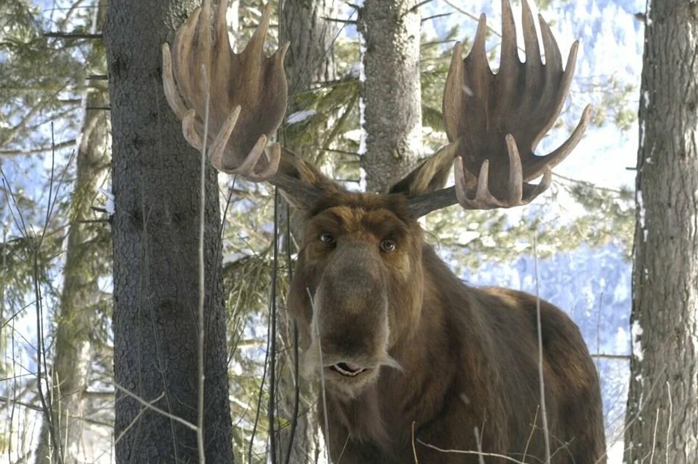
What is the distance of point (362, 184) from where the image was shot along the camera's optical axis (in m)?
17.0

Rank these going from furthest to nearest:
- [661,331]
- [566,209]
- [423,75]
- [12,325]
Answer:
[566,209] > [423,75] > [661,331] > [12,325]

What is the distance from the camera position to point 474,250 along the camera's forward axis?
36.2 meters

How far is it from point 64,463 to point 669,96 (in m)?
13.0

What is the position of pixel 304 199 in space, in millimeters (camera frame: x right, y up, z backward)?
(-228, 166, -9493)

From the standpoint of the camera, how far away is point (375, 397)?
887 cm

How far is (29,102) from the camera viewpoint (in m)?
28.4

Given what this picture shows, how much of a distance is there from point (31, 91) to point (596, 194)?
470 inches

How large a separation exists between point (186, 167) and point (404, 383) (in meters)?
1.54

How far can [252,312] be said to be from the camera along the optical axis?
21.2 meters

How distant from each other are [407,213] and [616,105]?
2619 centimetres

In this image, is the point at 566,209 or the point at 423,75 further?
the point at 566,209

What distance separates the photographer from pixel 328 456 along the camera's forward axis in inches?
318

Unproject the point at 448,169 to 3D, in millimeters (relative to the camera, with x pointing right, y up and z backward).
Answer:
(525, 332, -9836)

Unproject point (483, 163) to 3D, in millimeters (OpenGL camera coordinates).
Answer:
(613, 314, -8476)

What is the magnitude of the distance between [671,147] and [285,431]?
5.23 meters

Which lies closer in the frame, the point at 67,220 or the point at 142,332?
the point at 142,332

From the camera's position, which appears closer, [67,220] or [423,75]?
[423,75]

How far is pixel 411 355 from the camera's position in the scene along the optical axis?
885 centimetres

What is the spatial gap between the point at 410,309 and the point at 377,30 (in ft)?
27.6

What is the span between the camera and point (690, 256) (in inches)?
743

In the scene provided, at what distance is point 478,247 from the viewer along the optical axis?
3606 cm

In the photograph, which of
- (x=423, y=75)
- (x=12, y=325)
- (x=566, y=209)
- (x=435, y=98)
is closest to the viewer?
(x=12, y=325)
